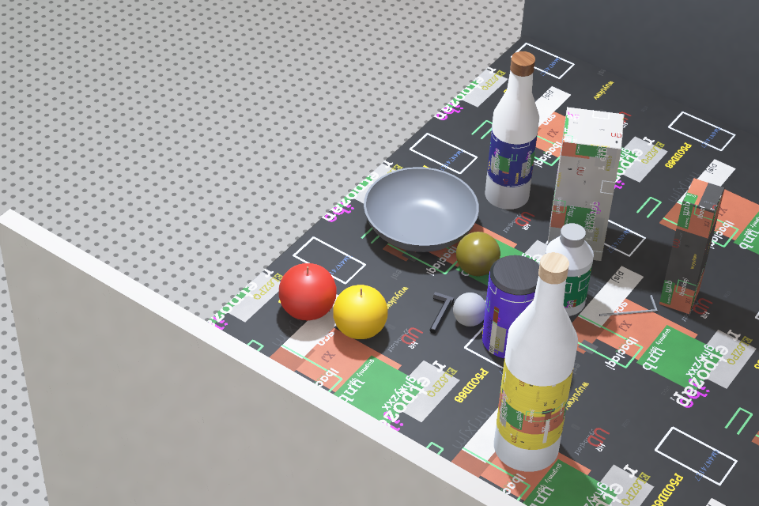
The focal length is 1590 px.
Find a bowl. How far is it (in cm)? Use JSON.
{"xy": [421, 209], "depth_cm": 213.0}
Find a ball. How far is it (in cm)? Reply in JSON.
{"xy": [477, 253], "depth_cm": 200.9}
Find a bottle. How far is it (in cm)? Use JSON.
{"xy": [537, 374], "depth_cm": 170.9}
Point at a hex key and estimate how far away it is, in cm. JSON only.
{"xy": [634, 311], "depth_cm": 200.9}
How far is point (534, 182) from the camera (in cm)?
218.2
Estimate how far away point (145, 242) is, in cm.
326.1
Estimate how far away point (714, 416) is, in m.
1.894
